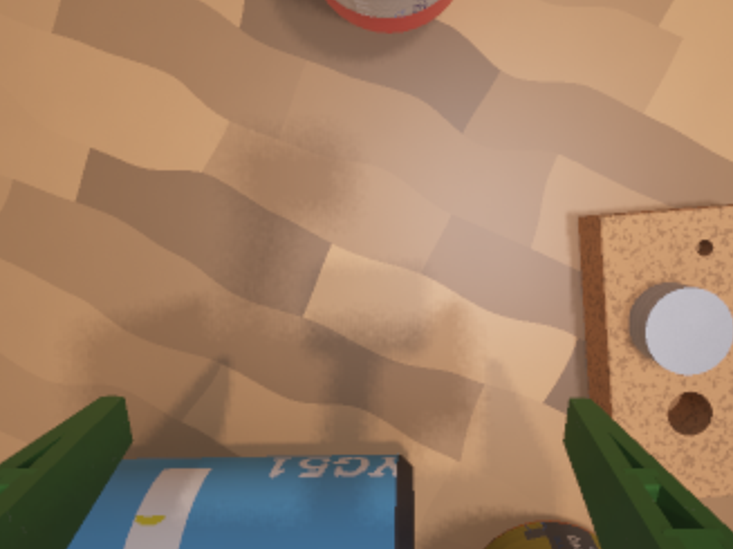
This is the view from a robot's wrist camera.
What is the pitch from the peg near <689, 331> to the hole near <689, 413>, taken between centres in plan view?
around 1.3 in
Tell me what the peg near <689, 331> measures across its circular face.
around 1.1 in
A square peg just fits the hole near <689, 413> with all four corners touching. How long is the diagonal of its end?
around 0.6 in
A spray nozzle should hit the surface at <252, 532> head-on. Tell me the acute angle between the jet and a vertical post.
around 49°
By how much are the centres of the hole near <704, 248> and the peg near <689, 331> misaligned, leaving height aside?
around 1.1 in
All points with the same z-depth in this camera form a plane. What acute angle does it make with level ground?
around 9°
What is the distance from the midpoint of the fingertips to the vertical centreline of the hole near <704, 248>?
around 4.5 in
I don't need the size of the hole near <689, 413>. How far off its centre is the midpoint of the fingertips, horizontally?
around 4.3 in
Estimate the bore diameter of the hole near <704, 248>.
around 0.2 in
